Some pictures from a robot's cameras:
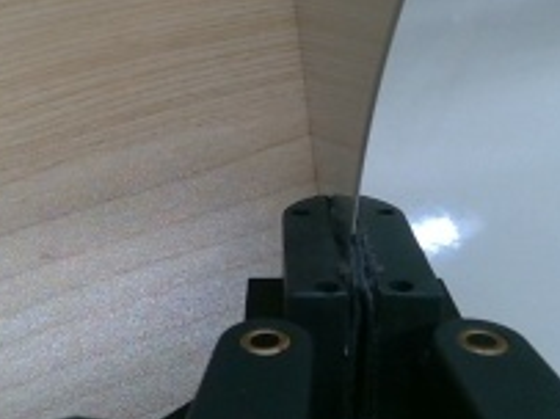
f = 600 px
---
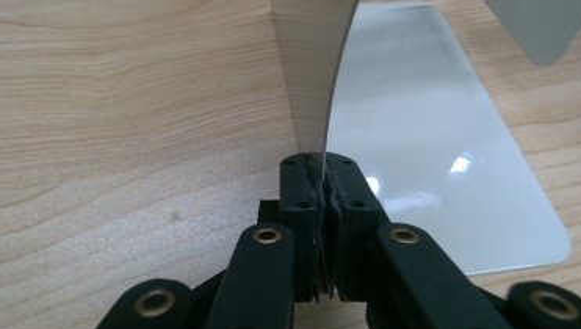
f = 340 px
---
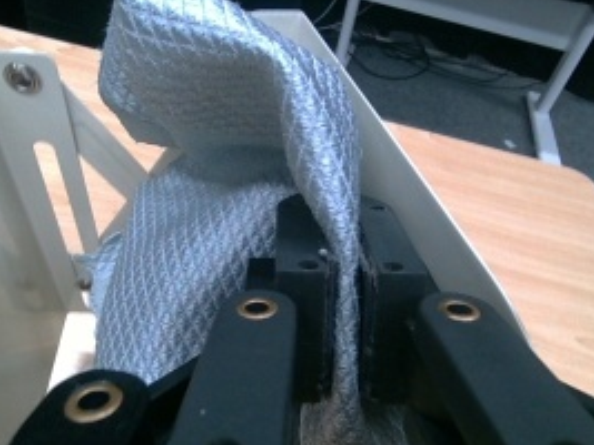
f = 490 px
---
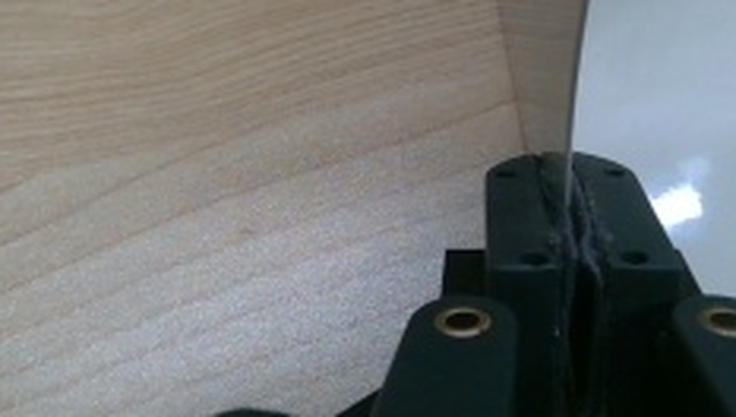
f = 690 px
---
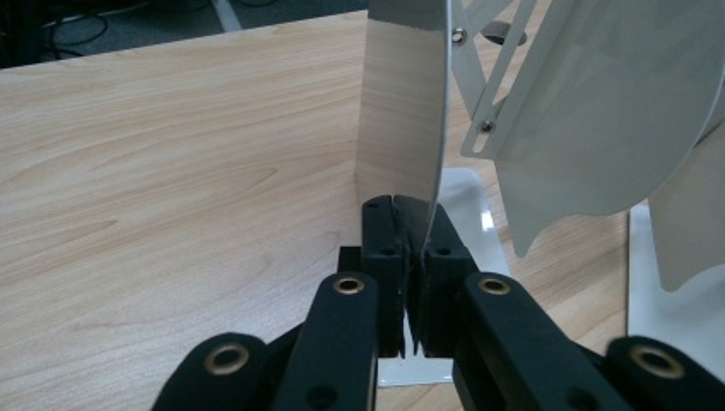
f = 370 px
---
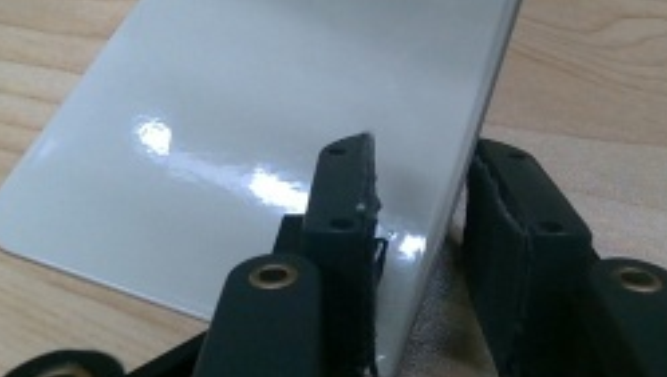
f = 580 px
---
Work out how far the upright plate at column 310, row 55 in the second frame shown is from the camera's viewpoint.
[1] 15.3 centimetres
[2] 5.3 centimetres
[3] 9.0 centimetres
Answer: [3]
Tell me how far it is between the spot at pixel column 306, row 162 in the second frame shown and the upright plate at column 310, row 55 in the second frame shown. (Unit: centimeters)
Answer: 2.9 centimetres
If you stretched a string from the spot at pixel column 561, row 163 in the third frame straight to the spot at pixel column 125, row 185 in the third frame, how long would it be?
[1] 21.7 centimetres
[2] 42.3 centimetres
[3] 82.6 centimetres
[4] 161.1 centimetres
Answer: [4]
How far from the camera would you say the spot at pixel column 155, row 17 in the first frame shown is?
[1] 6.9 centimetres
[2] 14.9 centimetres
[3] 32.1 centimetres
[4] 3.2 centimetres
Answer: [2]
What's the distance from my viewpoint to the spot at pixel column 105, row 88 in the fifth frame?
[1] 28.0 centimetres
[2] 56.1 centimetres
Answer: [1]
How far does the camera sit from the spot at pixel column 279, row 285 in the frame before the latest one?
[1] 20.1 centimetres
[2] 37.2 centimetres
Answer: [1]
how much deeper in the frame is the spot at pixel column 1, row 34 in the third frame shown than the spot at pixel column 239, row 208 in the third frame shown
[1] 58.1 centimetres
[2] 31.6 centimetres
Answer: [2]
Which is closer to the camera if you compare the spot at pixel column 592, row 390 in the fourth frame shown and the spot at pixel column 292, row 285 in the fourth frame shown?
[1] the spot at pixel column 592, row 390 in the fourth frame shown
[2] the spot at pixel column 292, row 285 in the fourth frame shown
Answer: [1]
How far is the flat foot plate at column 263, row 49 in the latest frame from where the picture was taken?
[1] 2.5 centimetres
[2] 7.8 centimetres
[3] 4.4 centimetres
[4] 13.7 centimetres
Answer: [4]
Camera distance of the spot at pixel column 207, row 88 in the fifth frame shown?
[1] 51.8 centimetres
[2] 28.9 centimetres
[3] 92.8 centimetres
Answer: [2]
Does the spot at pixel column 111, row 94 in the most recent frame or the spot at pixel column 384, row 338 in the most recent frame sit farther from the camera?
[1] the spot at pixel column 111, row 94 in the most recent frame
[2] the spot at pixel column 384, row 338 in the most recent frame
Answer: [1]
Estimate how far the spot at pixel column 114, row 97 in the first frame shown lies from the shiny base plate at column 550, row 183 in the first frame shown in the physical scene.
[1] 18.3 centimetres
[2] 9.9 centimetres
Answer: [2]
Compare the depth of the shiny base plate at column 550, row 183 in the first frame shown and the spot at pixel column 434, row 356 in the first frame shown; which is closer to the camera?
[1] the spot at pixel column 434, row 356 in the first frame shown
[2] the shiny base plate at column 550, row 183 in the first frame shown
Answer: [1]
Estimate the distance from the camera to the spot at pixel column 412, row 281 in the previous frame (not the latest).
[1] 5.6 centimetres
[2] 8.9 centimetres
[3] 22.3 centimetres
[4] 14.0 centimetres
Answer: [2]
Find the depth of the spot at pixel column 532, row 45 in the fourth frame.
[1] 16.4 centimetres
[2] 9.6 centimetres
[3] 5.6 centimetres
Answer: [2]
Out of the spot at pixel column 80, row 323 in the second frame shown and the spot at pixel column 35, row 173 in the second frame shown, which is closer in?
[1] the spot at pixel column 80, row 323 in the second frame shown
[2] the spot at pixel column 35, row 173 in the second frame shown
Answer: [1]
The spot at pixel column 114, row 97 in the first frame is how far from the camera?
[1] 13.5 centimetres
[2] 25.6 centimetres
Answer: [1]
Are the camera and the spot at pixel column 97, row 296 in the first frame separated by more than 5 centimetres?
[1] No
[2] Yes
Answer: [2]
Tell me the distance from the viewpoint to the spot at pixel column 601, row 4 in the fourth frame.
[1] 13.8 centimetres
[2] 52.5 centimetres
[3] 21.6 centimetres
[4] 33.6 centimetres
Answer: [1]
